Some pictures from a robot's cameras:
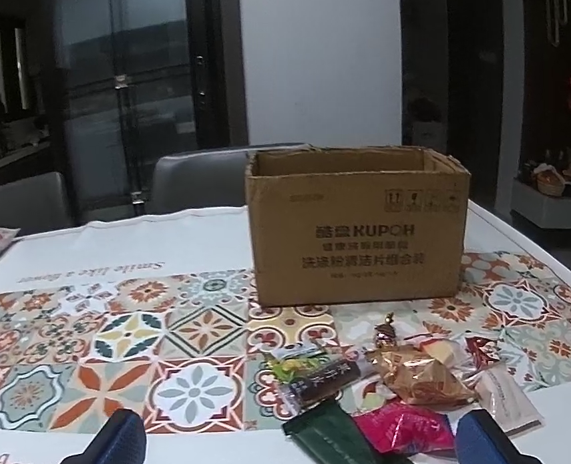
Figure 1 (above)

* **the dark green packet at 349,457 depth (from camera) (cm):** 24.5
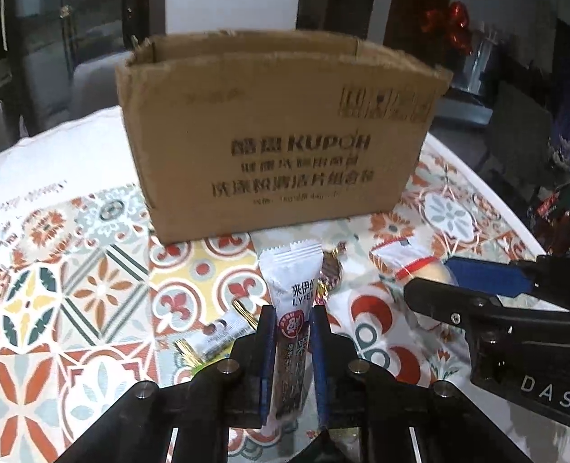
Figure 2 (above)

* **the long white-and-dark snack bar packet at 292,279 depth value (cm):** 11.5
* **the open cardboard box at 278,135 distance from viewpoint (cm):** 17.4
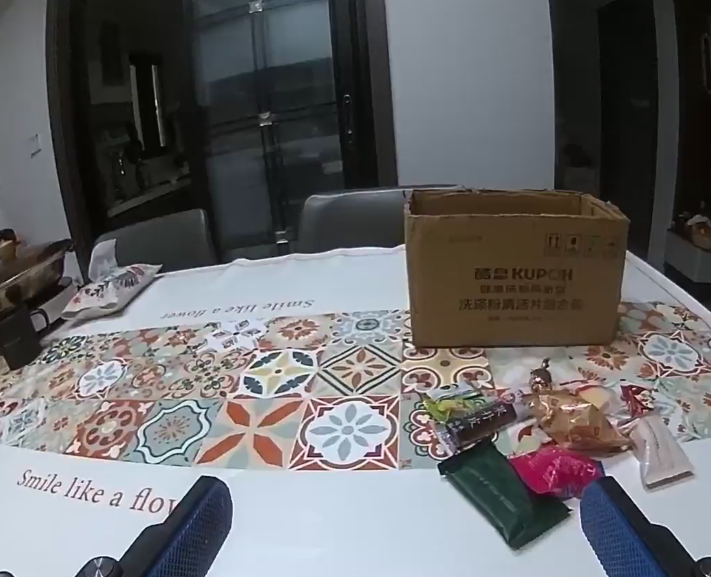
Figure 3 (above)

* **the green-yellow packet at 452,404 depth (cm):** 34.4
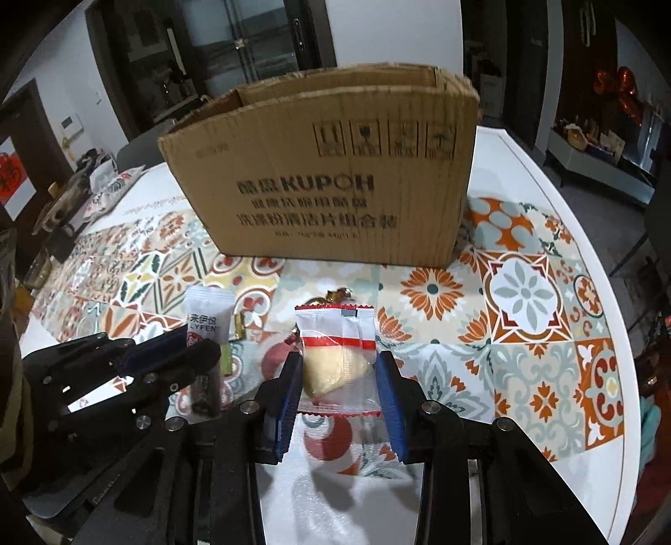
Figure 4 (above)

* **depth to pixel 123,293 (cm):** 26.9
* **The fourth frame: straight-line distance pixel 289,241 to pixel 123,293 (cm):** 26.6
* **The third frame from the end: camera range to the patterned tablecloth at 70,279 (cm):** 19.2
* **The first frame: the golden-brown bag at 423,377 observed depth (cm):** 28.0
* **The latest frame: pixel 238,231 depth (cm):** 22.2
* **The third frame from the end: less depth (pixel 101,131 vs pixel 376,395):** pixel 376,395
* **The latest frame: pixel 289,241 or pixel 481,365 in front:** pixel 481,365
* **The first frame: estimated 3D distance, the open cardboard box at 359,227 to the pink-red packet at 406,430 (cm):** 22.0
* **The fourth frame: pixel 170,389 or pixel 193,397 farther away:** pixel 193,397
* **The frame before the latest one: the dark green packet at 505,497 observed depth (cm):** 24.6
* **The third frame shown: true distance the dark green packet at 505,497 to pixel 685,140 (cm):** 269.1
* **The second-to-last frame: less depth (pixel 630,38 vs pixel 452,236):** pixel 452,236
